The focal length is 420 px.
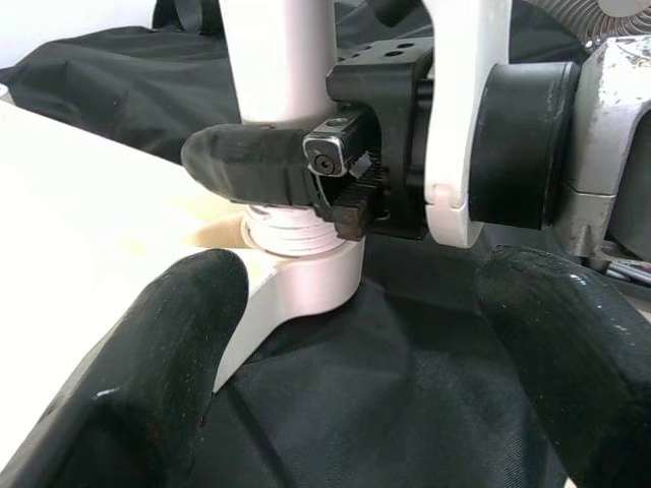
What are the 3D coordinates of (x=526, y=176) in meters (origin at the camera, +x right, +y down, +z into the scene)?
(0.051, -0.017, 0.106)

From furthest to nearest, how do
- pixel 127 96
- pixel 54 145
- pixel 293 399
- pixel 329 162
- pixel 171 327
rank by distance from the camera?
pixel 127 96, pixel 54 145, pixel 293 399, pixel 329 162, pixel 171 327

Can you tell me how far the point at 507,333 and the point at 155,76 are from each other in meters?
0.371

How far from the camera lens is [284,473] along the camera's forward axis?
13.8cm

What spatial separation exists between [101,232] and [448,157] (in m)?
0.184

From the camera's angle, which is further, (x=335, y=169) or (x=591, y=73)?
(x=335, y=169)

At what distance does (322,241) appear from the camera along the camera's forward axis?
0.577 ft

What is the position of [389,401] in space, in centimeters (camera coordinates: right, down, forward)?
(2.3, 5.9, 15.5)

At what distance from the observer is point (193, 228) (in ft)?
0.663

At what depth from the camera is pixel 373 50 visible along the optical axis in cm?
14.1

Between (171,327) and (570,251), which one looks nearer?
(171,327)

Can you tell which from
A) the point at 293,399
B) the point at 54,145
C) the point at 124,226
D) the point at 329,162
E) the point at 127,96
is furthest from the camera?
the point at 127,96

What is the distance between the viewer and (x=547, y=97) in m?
0.101

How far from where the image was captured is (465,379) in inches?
6.27

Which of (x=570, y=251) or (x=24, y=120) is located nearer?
(x=570, y=251)

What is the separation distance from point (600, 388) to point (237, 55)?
143 mm

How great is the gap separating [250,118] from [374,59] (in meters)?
0.053

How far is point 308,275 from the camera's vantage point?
0.180 meters

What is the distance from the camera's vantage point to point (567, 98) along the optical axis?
0.099 metres

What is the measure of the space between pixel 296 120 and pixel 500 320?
98 mm

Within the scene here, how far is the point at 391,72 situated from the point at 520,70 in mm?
34

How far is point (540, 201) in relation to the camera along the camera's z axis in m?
0.108

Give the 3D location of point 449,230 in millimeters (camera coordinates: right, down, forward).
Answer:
(36, -3, 122)
